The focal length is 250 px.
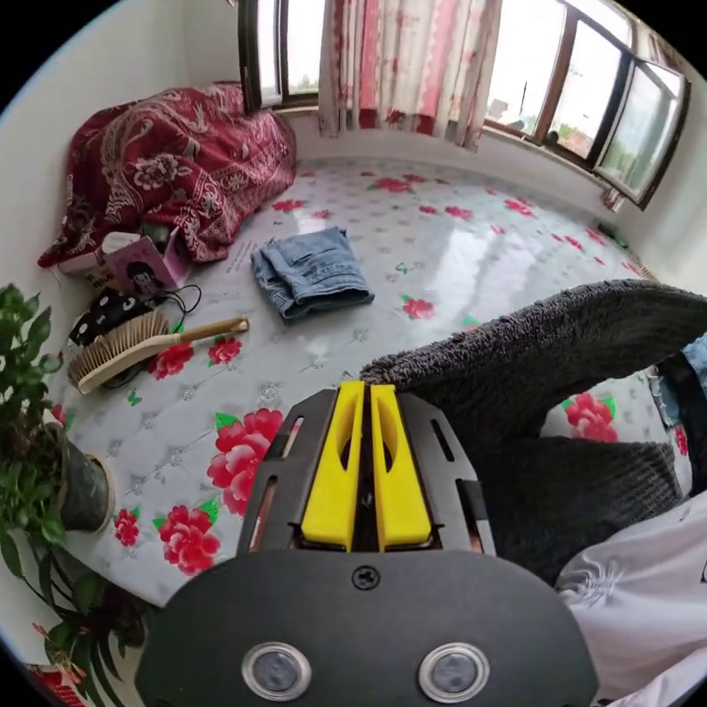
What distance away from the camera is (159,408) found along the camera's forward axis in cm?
39.2

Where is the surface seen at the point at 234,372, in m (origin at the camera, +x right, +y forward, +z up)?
(-0.221, 0.436, -0.031)

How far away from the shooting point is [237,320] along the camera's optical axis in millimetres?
469

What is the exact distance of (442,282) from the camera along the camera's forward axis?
0.591 metres

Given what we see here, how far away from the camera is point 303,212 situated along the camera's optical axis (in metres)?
0.803

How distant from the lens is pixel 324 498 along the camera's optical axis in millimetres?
65

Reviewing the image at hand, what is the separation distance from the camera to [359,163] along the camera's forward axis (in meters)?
1.116

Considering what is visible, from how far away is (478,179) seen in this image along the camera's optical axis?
112.1 centimetres

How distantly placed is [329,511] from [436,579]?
34 mm

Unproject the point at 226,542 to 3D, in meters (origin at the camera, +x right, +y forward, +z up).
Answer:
(-0.193, 0.272, -0.266)

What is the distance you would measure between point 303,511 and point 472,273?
70.5 cm

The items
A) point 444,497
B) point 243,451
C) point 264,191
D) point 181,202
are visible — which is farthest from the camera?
point 264,191

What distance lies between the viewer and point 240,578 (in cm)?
3.9

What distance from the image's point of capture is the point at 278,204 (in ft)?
2.775

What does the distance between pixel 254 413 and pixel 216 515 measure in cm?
17.5

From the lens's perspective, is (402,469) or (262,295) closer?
(402,469)

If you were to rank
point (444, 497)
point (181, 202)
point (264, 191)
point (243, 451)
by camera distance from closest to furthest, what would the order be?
point (444, 497) < point (243, 451) < point (181, 202) < point (264, 191)

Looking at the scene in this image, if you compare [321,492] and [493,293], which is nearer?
[321,492]

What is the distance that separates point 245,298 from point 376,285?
30.2cm

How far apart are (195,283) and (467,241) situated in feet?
2.670

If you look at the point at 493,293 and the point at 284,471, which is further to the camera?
the point at 493,293

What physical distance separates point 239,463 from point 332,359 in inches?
9.37

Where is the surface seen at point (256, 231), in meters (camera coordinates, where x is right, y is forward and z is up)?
(-0.312, 0.733, 0.394)
